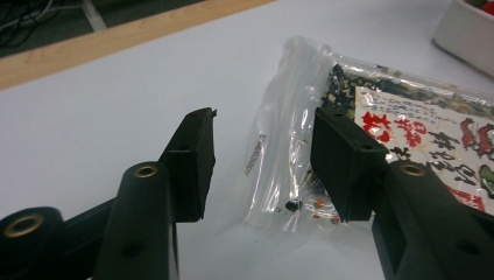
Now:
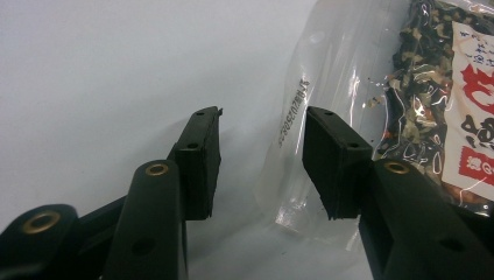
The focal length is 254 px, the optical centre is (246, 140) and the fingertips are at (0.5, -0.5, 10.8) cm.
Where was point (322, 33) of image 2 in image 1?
[272, 103]
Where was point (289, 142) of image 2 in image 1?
[254, 173]
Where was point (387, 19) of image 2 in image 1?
[312, 91]
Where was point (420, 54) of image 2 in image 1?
[333, 109]
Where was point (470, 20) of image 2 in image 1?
[368, 83]
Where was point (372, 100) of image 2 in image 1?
[302, 142]
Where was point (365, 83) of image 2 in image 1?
[298, 132]
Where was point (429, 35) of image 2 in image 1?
[340, 97]
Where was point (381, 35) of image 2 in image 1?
[308, 102]
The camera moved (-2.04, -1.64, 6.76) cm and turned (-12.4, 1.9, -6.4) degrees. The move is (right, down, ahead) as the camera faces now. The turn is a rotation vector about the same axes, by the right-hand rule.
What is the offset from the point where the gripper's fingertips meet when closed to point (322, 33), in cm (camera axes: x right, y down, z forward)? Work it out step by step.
Same point in image 1: (272, 103)
Lens distortion: small
With the camera's turn undone = (272, 103) rotated by (12.4, -1.9, 6.4) degrees = (272, 47)
Shift in x = 272 − 322 = -50 px
Pixels from centre = 272 − 246 = 26 px
Depth = (focal length × move right − pixels from centre × move ahead) / shift = (254 × (-2.04) − 26 × 6.76) / (-50) = (-518.16 − 175.76) / (-50) = -693.92 / (-50) = 13.9 cm
Right of the camera = (x − centre x) × depth / focal length = (322 − 246) × 13.9 / 254 = 4.2 cm
Down from the camera = (y − centre y) × depth / focal length = (33 − 140) × 13.9 / 254 = -5.9 cm
From the fingertips = (right, down, depth) − fingertips = (4.2, -5.9, 13.9) − (0.5, -0.5, 10.8) = (3.7, -5.4, 3.1) cm
Between the fingers? no
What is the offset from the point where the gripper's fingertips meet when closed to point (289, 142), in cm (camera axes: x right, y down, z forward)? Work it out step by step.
Same point in image 1: (254, 173)
Lens distortion: small
With the camera's turn undone = (254, 173) rotated by (12.4, -1.9, 6.4) degrees = (245, 118)
Shift in x = 245 − 289 = -44 px
Pixels from centre = 245 − 246 = -1 px
Depth = (focal length × move right − pixels from centre × move ahead) / shift = (254 × (-2.04) − (-1) × 6.76) / (-44) = (-518.16 − (-6.76)) / (-44) = -511.4 / (-44) = 11.6 cm
Right of the camera = (x − centre x) × depth / focal length = (289 − 246) × 11.6 / 254 = 2.0 cm
Down from the camera = (y − centre y) × depth / focal length = (142 − 140) × 11.6 / 254 = 0.1 cm
From the fingertips = (right, down, depth) − fingertips = (2.0, 0.1, 11.6) − (0.5, -0.5, 10.8) = (1.5, 0.6, 0.8) cm
Between the fingers? maybe
